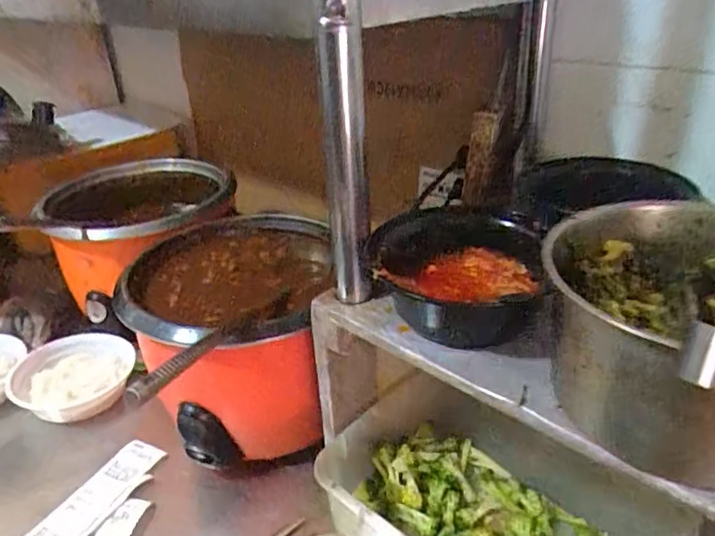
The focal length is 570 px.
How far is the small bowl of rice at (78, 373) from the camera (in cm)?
84.3
